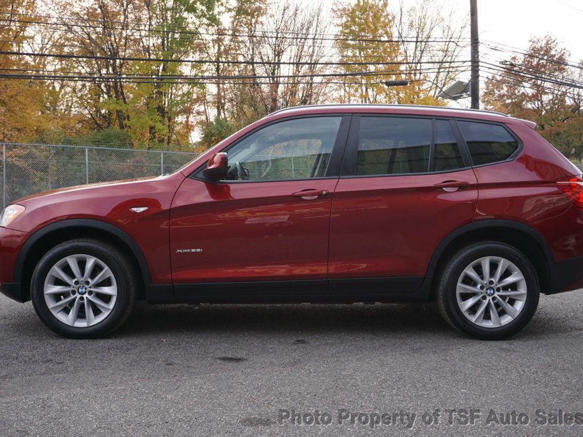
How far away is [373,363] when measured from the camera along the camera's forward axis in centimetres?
436

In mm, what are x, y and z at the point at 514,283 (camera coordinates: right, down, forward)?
(1769, 514, 4996)

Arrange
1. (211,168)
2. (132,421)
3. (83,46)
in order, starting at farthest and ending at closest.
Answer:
(83,46) → (211,168) → (132,421)

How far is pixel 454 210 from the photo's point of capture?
4.97 m

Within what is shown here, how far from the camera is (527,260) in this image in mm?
5016

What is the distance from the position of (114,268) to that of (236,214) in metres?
1.04

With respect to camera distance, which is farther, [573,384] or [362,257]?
[362,257]

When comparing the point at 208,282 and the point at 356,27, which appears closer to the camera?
the point at 208,282

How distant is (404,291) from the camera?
5.02m

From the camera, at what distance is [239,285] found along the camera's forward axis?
4.94m

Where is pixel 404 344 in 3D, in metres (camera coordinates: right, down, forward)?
(0.88, 0.97, 4.89)

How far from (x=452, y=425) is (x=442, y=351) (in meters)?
1.48

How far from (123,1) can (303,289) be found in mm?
30711

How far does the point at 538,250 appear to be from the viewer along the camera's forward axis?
16.8 ft

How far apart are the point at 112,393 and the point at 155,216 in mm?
1602

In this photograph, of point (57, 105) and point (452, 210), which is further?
point (57, 105)

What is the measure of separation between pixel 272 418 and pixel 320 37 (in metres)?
29.9

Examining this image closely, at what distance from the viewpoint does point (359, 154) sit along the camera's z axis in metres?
5.10

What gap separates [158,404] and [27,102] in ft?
79.7

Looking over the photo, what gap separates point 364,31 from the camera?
32.1 meters

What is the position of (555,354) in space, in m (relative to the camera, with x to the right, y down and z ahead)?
(1.94, 1.00, 4.64)

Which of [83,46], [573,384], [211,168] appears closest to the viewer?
[573,384]

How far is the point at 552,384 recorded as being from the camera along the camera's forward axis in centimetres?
394
